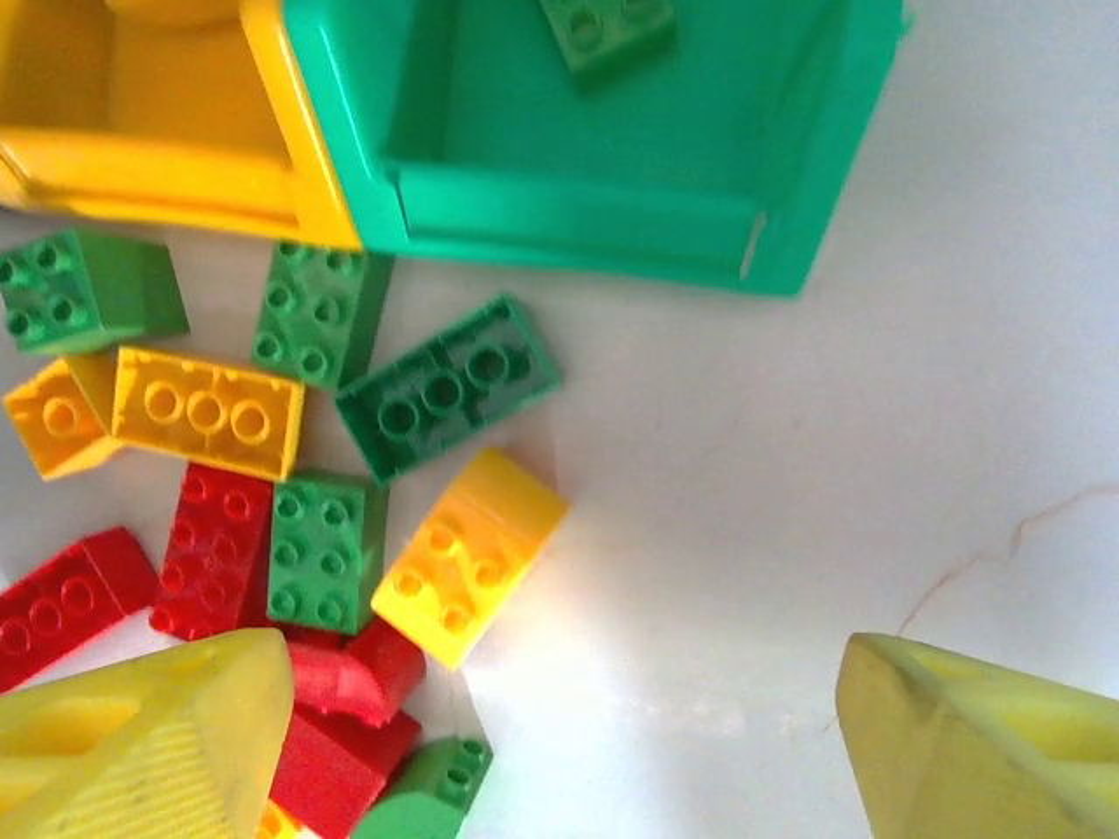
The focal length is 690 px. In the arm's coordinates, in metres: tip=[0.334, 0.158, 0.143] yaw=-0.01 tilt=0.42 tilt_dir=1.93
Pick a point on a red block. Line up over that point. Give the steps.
Red block: at (98, 581)
Where the gripper would land: (628, 496)
Gap right in the picture ≈ -0.180 m
Gap up in the picture ≈ -0.032 m
Picture right, in the arm's axes = (cos(yaw), sin(yaw)) = (cos(-0.01), sin(-0.01)) = (1.000, -0.010)
Picture up, in the arm's axes = (-sin(yaw), cos(yaw)) = (0.010, 1.000)
Move = gap right × picture right + gap up × picture up = -0.180 × (1.000, -0.010) + (-0.032) × (0.010, 1.000) = (-0.180, -0.030) m
Target = tip + move = (0.334, 0.158) + (-0.180, -0.030) = (0.154, 0.128) m
Length of the move = √((-0.180)² + (-0.030)²) = 0.182 m
Already lined up (within 0.02 m)? 0.182 ≥ 0.02, so no
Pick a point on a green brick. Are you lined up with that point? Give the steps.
Green brick: at (324, 296)
Where the gripper would land: (628, 496)
Gap right in the picture ≈ -0.090 m
Gap up in the picture ≈ 0.062 m
Picture right, in the arm's axes = (cos(yaw), sin(yaw)) = (cos(-0.01), sin(-0.01)) = (1.000, -0.010)
Picture up, in the arm's axes = (-sin(yaw), cos(yaw)) = (0.010, 1.000)
Move = gap right × picture right + gap up × picture up = -0.090 × (1.000, -0.010) + 0.062 × (0.010, 1.000) = (-0.089, 0.063) m
Target = tip + move = (0.334, 0.158) + (-0.089, 0.063) = (0.245, 0.221) m
Length of the move = √((-0.089)² + 0.063²) = 0.109 m
Lined up (within 0.02 m)? 0.109 ≥ 0.02, so no
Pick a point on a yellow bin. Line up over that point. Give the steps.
Yellow bin: at (161, 112)
Where the gripper would land: (628, 496)
Gap right in the picture ≈ -0.156 m
Gap up in the picture ≈ 0.126 m
Picture right, in the arm's axes = (cos(yaw), sin(yaw)) = (cos(-0.01), sin(-0.01)) = (1.000, -0.010)
Picture up, in the arm's axes = (-sin(yaw), cos(yaw)) = (0.010, 1.000)
Move = gap right × picture right + gap up × picture up = -0.156 × (1.000, -0.010) + 0.126 × (0.010, 1.000) = (-0.155, 0.128) m
Target = tip + move = (0.334, 0.158) + (-0.155, 0.128) = (0.179, 0.286) m
Length of the move = √((-0.155)² + 0.128²) = 0.201 m
Already lined up (within 0.02 m)? 0.201 ≥ 0.02, so no
